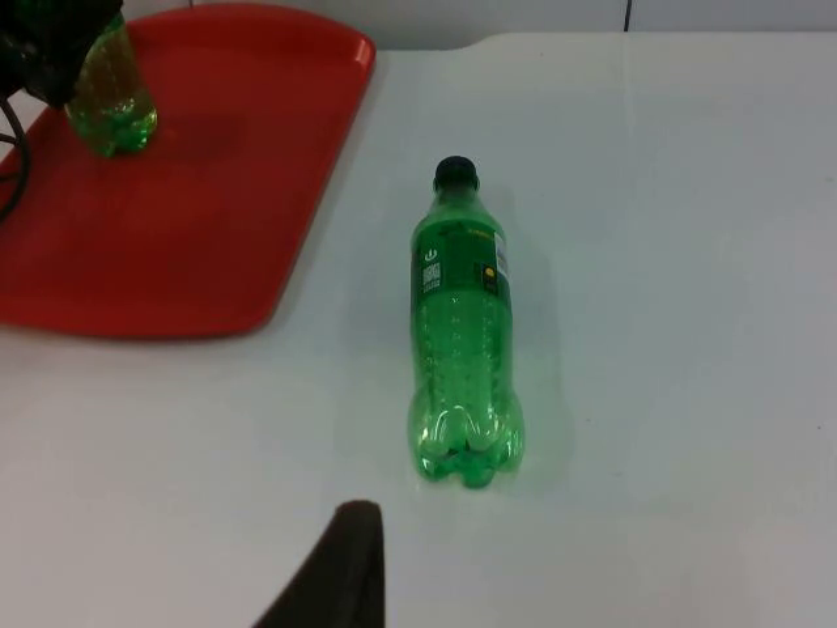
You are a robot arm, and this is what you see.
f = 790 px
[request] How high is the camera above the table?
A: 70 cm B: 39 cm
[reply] B
